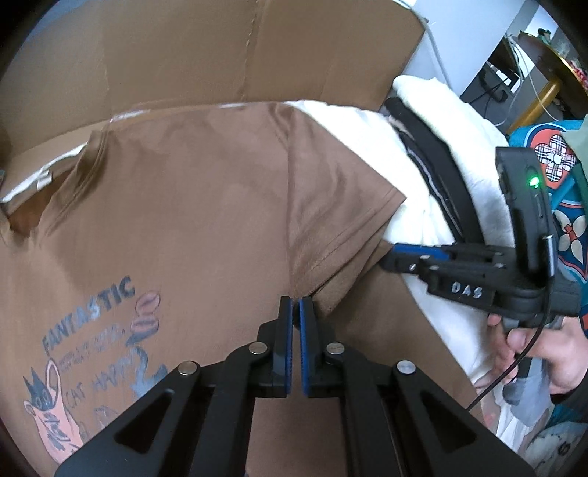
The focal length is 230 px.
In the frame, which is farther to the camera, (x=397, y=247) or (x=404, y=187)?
(x=404, y=187)

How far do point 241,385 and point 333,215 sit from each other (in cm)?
14.2

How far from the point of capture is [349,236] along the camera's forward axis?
0.169 metres

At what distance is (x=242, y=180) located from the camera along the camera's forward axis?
0.620 feet

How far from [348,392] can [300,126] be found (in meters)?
0.234

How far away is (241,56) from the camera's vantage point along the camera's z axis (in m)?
0.211

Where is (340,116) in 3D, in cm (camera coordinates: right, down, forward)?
(6.1, -17.6, 26.4)

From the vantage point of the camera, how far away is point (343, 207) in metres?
0.182

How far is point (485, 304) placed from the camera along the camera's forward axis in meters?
0.106

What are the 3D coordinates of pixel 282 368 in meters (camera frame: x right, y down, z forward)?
(-0.004, 0.044, 0.073)

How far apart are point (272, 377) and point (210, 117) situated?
0.841ft

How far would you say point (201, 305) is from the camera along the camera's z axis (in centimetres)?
14.1

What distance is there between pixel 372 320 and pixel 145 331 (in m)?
0.169

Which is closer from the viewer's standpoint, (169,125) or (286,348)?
(286,348)

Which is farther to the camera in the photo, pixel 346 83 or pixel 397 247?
pixel 346 83

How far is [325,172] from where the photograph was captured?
0.195 meters

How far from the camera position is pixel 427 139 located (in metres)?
0.229

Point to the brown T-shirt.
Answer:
[184, 220]
